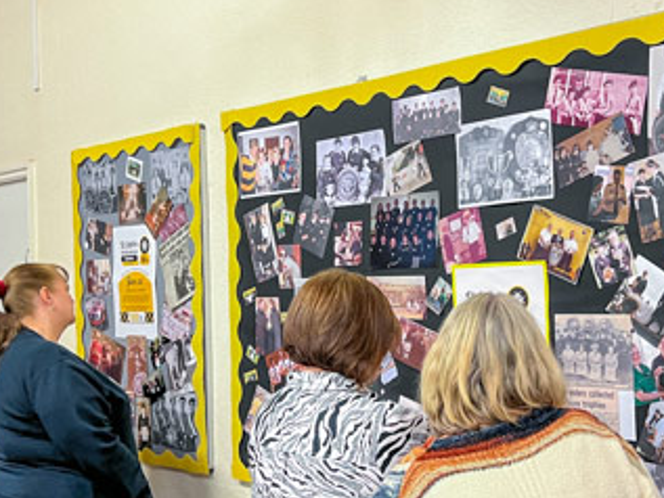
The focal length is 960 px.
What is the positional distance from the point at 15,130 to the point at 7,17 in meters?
0.49

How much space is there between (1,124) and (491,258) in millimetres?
2686

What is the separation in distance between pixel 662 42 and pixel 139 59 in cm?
199

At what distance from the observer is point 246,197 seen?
2.88 m

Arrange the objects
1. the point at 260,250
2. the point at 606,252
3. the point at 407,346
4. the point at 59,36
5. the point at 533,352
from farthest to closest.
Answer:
the point at 59,36 → the point at 260,250 → the point at 407,346 → the point at 606,252 → the point at 533,352

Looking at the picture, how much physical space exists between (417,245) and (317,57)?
67 centimetres

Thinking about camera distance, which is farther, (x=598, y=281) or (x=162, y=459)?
(x=162, y=459)

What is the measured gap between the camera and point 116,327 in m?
3.41

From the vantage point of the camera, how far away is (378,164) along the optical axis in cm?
246

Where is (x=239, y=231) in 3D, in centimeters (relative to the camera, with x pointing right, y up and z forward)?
(-28, 5, 291)

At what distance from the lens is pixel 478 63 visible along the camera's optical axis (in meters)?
2.23

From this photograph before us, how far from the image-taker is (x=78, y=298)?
3620mm

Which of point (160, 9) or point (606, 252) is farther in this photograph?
point (160, 9)

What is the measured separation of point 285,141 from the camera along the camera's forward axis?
9.02ft

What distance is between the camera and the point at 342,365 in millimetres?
1712

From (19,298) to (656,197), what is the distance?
5.57 feet

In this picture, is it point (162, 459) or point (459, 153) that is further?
point (162, 459)

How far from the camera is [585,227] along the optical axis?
2.01m

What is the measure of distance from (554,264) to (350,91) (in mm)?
792

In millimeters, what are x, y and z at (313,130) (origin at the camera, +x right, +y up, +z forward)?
(-51, 325, 2659)

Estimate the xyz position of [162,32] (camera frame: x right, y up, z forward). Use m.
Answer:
(-0.57, 0.72, 3.25)

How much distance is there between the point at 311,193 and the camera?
8.75 ft

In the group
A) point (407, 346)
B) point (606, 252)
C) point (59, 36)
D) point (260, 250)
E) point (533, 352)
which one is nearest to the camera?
point (533, 352)
